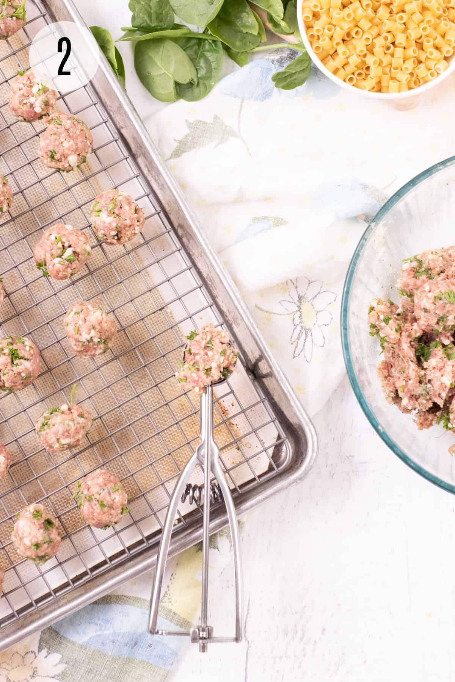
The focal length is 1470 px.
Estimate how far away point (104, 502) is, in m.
0.964
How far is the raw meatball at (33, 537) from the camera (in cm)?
96.5
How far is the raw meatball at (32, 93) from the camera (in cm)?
97.4
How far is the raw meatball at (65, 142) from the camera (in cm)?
97.6
